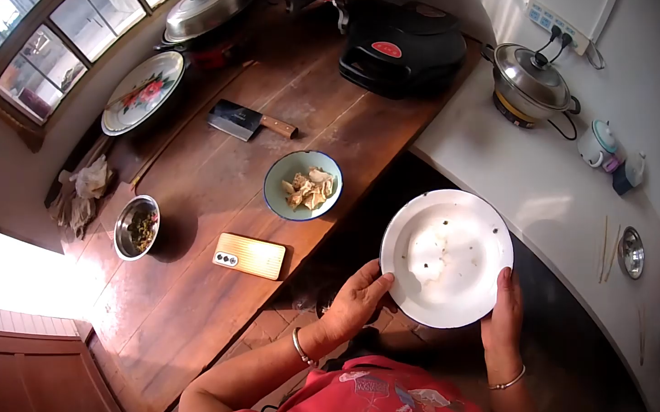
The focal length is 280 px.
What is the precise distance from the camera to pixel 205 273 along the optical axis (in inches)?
22.82

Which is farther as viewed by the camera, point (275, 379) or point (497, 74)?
point (497, 74)

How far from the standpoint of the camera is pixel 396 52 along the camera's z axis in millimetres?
612

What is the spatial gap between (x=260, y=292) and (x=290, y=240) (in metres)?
0.130

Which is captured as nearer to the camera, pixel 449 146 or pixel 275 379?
pixel 275 379

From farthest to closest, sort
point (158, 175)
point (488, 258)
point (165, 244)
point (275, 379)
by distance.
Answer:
1. point (158, 175)
2. point (165, 244)
3. point (488, 258)
4. point (275, 379)

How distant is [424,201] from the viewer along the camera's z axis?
0.398m

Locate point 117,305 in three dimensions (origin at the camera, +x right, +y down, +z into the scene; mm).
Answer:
(-585, 262, 569)

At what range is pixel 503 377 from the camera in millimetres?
275

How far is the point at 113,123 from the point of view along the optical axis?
0.677 m

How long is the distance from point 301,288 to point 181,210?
0.768 m

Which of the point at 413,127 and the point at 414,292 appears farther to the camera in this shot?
the point at 413,127

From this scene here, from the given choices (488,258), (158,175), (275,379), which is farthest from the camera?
(158,175)

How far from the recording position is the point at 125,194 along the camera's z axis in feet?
2.255

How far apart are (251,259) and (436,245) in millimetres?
380

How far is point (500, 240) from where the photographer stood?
1.139 feet

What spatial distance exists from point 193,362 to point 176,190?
447 mm

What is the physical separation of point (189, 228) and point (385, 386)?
56.9 cm

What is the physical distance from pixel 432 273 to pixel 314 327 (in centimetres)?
18.8

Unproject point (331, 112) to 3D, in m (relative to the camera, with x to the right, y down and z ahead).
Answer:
(0.006, -0.248, 0.714)

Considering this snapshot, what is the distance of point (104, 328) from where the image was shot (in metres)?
0.546

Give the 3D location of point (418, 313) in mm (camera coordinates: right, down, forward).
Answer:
(126, 148, 358)

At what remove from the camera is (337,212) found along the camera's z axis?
606 millimetres
